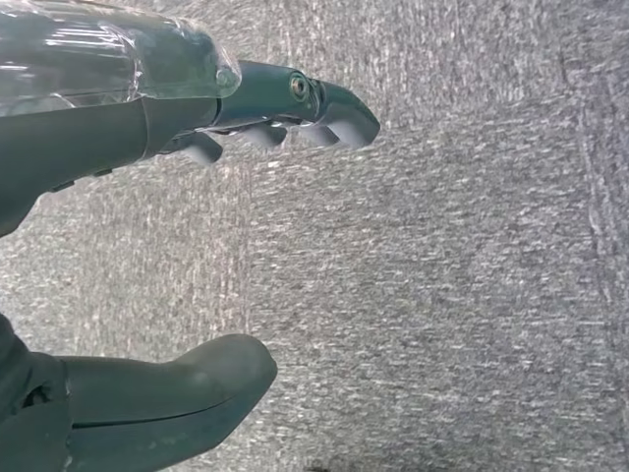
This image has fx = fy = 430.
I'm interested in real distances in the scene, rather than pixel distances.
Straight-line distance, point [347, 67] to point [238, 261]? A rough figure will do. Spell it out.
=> Three hundred forty-four millimetres
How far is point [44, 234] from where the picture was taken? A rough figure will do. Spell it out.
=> Eight hundred sixty-eight millimetres
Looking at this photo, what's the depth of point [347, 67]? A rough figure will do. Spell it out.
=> Six hundred fifty-five millimetres
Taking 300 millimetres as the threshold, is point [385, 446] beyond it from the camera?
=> Yes
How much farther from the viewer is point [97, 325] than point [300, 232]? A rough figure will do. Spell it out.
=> One hundred twenty-one millimetres
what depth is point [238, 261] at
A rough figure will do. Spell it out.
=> Six hundred sixty-five millimetres
